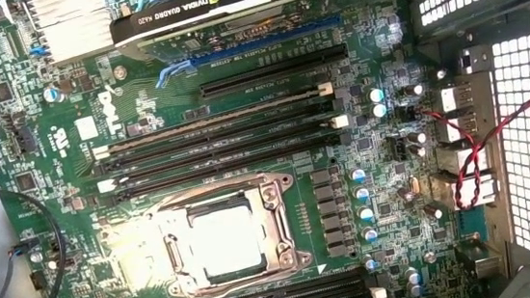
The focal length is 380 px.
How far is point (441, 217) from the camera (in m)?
0.250
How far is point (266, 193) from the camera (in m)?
0.245
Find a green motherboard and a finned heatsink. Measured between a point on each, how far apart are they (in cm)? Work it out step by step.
Green motherboard: at (106, 199), depth ≈ 23.6 cm
Finned heatsink: at (67, 6), depth ≈ 21.7 cm
Gap in the image plane ≈ 11.3 cm
Depth gap = 23.6 - 21.7 = 1.9 cm
Total distance = √(gap in the image plane² + depth gap²) = √(11.3² + 1.9²) = 11.5 cm
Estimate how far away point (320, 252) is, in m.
0.258
